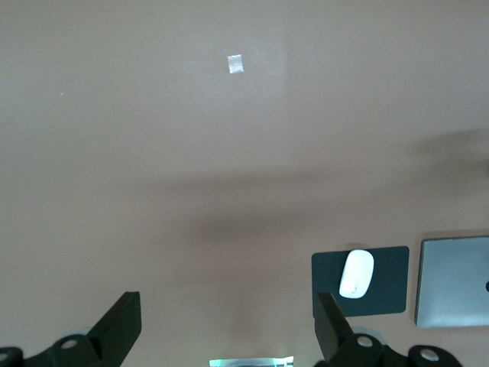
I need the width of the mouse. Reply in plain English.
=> Probably around 6.1 centimeters.
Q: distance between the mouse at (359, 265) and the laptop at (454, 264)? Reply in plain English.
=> The distance is about 20.8 centimeters.
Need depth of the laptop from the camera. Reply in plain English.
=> The camera is 62.6 centimeters from the laptop.
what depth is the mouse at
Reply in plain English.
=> Somewhere near 61.5 centimeters.
